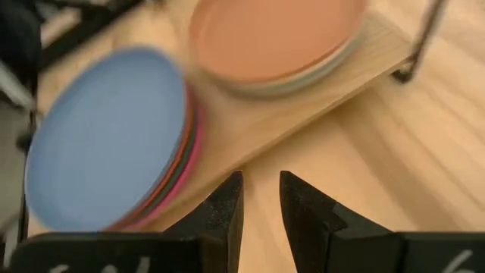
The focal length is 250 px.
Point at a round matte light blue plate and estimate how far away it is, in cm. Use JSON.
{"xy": [108, 136], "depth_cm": 25.3}
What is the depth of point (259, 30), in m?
0.251
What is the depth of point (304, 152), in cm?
26.0
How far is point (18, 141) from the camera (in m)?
0.461
